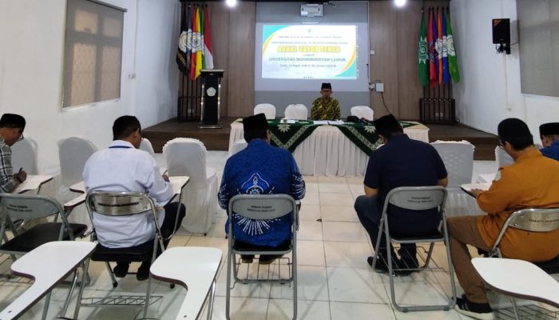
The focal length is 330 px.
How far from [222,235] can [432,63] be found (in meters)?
6.66

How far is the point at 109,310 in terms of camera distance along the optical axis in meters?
1.91

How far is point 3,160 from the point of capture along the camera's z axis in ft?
6.58

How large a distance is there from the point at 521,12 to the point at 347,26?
3516 mm

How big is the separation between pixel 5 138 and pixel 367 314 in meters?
2.73

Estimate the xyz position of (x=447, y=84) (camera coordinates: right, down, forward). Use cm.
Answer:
(398, -179, 776)

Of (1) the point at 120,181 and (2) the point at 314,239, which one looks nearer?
(1) the point at 120,181

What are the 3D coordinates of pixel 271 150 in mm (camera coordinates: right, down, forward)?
(-42, -51, 1816)

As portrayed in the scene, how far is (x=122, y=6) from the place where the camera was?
5285 mm

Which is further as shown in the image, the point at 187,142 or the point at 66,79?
the point at 66,79

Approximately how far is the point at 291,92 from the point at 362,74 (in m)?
1.72

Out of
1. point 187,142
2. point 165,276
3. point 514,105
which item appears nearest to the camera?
point 165,276

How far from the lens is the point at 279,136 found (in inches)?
179

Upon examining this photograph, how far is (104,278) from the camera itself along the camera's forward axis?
2236mm

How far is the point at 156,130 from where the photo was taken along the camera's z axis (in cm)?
621

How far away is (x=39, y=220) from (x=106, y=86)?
2.84 metres

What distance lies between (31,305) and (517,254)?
2.09 metres

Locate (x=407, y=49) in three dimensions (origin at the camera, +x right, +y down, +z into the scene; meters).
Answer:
(3.04, -2.63, 7.77)

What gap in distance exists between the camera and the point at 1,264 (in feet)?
7.72

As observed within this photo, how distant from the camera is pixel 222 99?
8188 mm

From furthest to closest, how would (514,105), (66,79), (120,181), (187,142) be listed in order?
(514,105) > (66,79) > (187,142) > (120,181)

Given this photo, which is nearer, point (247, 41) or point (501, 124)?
point (501, 124)

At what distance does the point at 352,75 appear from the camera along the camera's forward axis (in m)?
7.75
